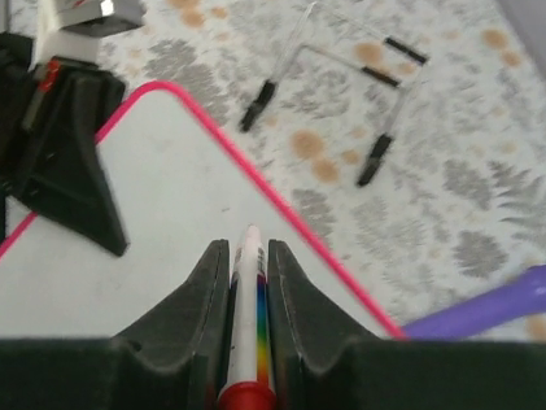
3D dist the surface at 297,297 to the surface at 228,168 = 22.0 centimetres
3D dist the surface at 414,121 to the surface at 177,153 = 41.0 centimetres
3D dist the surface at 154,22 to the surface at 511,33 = 51.8 centimetres
